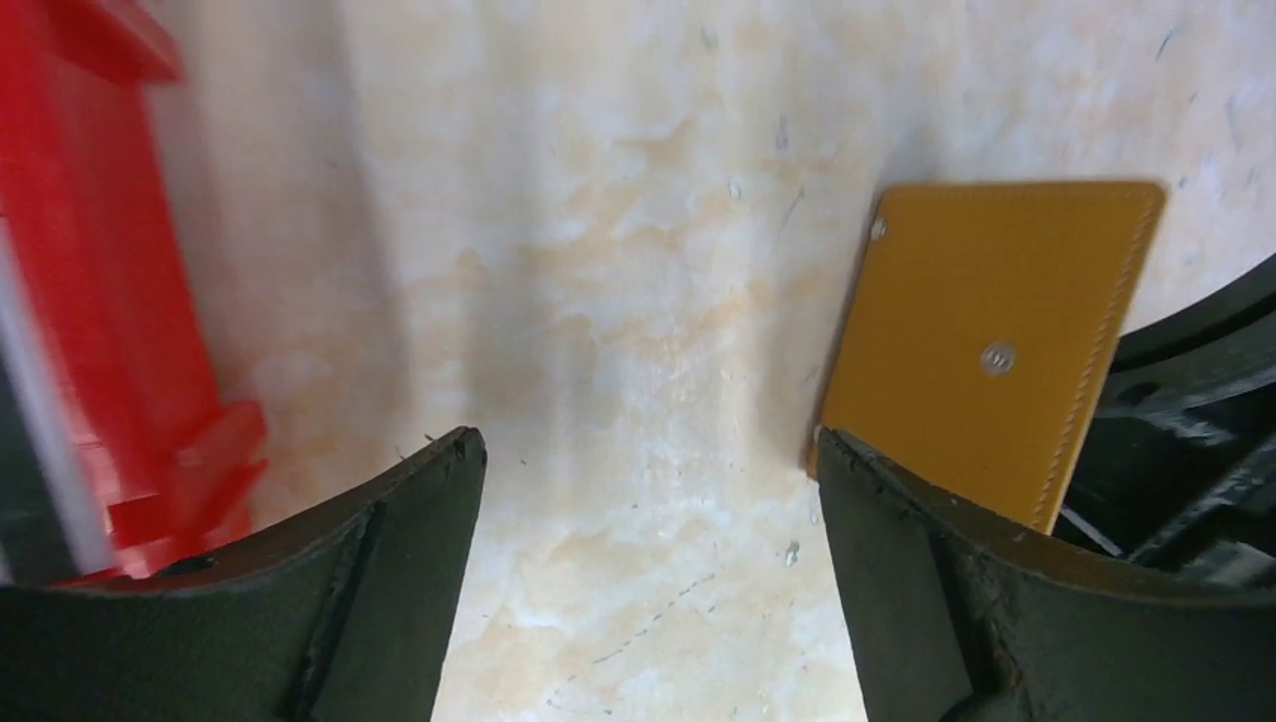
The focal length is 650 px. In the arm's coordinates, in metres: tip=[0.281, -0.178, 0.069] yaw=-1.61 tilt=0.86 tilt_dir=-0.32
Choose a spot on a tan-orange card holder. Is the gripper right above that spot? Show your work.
Tan-orange card holder: at (998, 269)
Spot straight below the gripper: (593, 413)
Offset right in the image ~ 0.102 m
Offset up in the image ~ 0.043 m
Image right, in the arm's axes = (cos(yaw), sin(yaw)) = (cos(-1.61), sin(-1.61)) = (-0.039, -0.999)
Image up, in the arm's axes = (-sin(yaw), cos(yaw)) = (0.999, -0.039)
Move = offset right * image right + offset up * image up = 0.102 * (-0.039, -0.999) + 0.043 * (0.999, -0.039) = (0.039, -0.104) m
New position = tip + move = (0.281, -0.178) + (0.039, -0.104) = (0.320, -0.282) m
Distance to move = sqrt(0.039**2 + (-0.104)**2) = 0.111 m
Lined up (within 0.02 m)? 0.111 >= 0.02, so no
